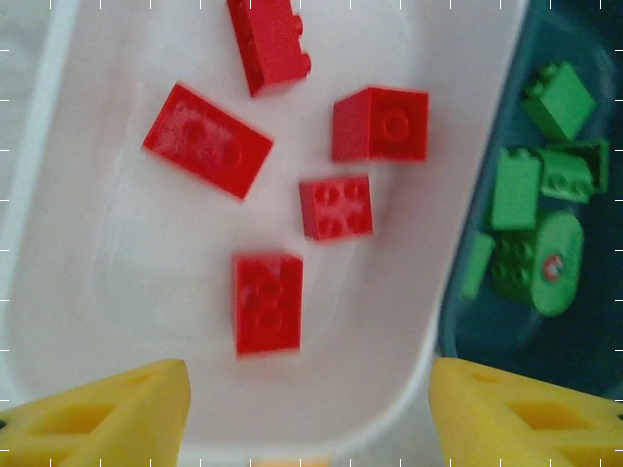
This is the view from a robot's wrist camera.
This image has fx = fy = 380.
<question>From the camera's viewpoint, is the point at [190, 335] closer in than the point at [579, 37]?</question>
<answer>yes</answer>
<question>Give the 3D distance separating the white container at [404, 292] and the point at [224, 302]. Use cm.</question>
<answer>roughly 9.2 cm</answer>
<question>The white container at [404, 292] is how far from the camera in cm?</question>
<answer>About 18.6 cm.</answer>
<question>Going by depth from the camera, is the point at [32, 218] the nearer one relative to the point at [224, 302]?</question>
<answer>yes</answer>
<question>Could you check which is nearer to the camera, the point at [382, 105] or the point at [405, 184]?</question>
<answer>The point at [382, 105] is nearer the lens.</answer>
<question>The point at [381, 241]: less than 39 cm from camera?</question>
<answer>yes</answer>
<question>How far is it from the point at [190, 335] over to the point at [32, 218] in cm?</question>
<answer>Approximately 9.0 cm.</answer>
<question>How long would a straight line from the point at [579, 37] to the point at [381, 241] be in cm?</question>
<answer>Straight line: 19.5 cm.</answer>
